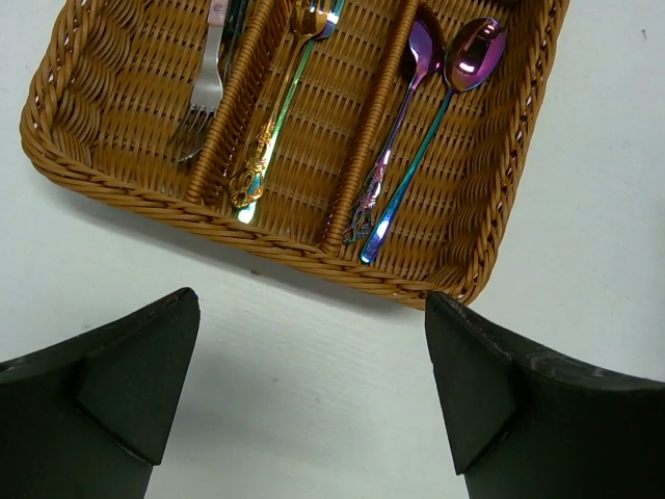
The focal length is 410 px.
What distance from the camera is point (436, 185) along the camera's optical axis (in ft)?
1.032

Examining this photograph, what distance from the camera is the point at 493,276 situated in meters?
0.328

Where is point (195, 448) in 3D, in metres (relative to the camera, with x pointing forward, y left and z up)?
(0.284, 0.090, -0.137)

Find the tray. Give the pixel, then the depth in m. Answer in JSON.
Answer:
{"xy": [488, 208], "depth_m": 0.268}

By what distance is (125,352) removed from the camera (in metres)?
0.097

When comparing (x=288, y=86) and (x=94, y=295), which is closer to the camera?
(x=94, y=295)

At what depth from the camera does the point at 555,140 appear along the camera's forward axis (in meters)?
0.344

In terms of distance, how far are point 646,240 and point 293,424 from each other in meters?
0.338

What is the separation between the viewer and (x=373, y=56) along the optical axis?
1.034ft

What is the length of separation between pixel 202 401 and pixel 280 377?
2.23 inches

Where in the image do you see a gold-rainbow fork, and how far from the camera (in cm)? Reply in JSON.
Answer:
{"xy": [272, 130], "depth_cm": 29.2}

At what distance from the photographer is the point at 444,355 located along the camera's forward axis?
125 millimetres

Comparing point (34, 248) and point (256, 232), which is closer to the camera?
point (256, 232)

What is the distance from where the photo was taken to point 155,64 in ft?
0.942

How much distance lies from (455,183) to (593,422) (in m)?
0.281

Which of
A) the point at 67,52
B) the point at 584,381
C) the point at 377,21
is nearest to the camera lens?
the point at 584,381

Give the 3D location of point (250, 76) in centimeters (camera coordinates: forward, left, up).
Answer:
(26.9, 4.9, 11.7)

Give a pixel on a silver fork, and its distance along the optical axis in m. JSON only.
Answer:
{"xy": [203, 99], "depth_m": 0.287}

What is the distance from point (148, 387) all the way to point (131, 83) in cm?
25.0

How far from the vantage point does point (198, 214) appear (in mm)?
238
